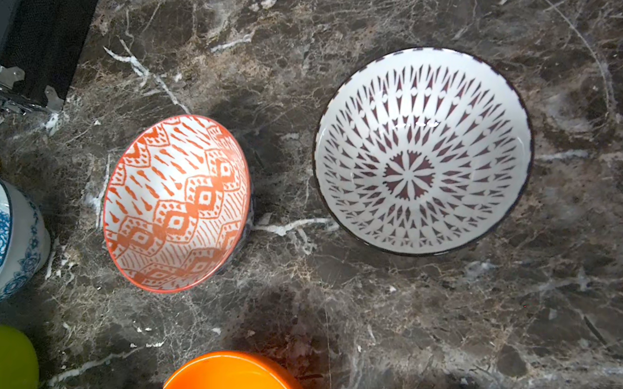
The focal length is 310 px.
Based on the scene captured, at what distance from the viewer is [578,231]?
0.201 m

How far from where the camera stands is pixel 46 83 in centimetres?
32.5

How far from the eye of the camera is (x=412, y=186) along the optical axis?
0.219 m

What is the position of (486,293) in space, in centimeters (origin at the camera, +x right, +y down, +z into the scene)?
(11.3, 6.1, 20.4)

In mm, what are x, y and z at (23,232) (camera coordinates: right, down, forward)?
(-241, 30, 251)

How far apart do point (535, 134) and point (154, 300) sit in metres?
0.314

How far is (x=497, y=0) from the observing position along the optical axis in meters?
0.253

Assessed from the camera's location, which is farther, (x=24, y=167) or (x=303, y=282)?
(x=24, y=167)

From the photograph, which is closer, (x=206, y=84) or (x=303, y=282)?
(x=303, y=282)

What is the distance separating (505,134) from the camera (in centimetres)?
18.0

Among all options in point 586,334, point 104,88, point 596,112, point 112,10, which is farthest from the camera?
point 112,10

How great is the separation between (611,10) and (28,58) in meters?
0.490

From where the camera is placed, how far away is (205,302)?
0.247 metres

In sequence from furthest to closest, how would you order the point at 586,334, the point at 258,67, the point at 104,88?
1. the point at 104,88
2. the point at 258,67
3. the point at 586,334

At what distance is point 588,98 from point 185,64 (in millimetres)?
329

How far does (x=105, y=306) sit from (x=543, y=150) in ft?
1.199

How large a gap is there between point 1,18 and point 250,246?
31.9 cm

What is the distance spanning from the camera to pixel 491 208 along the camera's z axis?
6.74 inches

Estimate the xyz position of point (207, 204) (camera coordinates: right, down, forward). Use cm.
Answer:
(-8.6, 0.9, 25.7)

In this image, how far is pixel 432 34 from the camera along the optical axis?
0.259 metres

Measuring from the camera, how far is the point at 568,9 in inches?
9.39

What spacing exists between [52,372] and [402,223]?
1.080 ft

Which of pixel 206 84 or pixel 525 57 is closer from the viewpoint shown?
pixel 525 57
